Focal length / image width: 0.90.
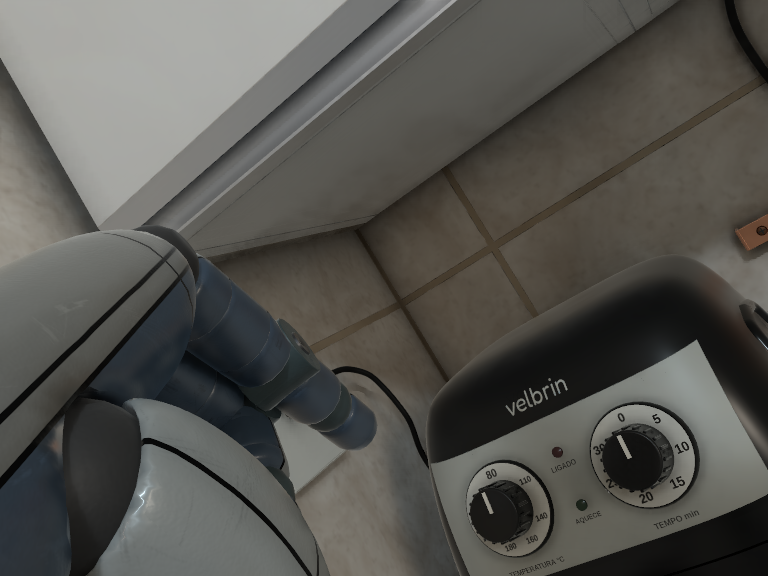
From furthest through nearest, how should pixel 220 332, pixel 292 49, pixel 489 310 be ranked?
pixel 489 310
pixel 292 49
pixel 220 332

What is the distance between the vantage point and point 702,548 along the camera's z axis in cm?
41.5

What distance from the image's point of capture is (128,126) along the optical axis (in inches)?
17.25

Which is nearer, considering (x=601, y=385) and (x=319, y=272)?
(x=601, y=385)

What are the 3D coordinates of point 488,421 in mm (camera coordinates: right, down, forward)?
(75, 96, 498)

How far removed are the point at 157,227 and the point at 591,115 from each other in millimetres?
628

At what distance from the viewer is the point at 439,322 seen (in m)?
0.79

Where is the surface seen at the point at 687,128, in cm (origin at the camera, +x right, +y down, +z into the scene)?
(28.5, -15.0, 65.4)

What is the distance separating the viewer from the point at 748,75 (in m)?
0.63

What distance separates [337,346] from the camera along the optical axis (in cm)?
65.9

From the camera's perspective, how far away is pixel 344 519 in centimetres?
54.3

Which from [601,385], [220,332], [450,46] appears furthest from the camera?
[601,385]

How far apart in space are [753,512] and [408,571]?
27.7cm

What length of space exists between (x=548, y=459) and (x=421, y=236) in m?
0.37

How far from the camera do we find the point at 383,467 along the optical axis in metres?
0.62

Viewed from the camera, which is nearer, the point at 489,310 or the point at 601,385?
the point at 601,385

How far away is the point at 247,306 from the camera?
14.5cm

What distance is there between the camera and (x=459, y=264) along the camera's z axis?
2.527 ft

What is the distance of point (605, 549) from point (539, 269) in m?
0.35

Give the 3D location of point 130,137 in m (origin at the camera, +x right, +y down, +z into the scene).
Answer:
(-0.160, -0.095, 0.439)

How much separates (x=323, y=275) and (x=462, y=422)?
251 mm

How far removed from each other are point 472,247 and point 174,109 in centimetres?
41.0

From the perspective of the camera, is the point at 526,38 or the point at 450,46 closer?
the point at 450,46
